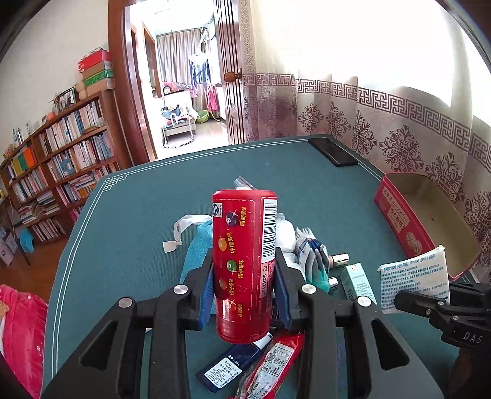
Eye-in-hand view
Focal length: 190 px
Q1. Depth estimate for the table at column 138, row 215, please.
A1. 33.1 cm

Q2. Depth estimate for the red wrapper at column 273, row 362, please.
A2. 12.6 cm

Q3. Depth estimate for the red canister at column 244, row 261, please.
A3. 8.9 cm

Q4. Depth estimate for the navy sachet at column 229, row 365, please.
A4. 12.9 cm

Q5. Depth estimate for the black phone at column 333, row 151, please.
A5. 46.6 cm

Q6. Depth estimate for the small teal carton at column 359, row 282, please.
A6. 17.9 cm

